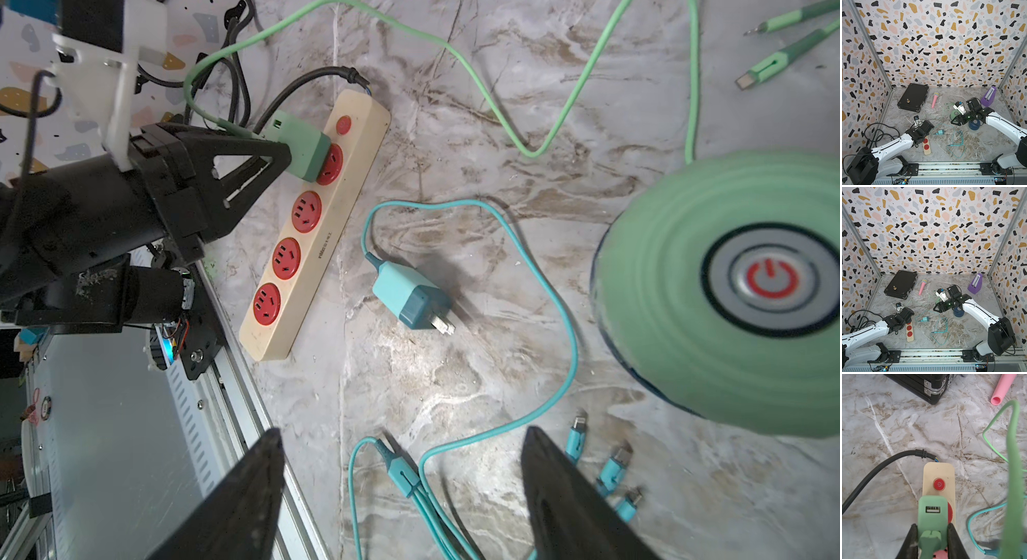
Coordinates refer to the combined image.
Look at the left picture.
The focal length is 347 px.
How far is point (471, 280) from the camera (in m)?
0.254
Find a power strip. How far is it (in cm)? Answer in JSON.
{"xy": [311, 240], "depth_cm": 30.8}
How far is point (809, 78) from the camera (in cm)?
17.7
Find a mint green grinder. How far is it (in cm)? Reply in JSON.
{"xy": [752, 289], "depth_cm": 9.4}
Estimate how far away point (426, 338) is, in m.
0.265
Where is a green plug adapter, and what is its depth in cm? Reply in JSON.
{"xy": [303, 152], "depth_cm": 29.2}
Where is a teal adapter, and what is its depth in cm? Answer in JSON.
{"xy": [411, 296], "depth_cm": 23.1}
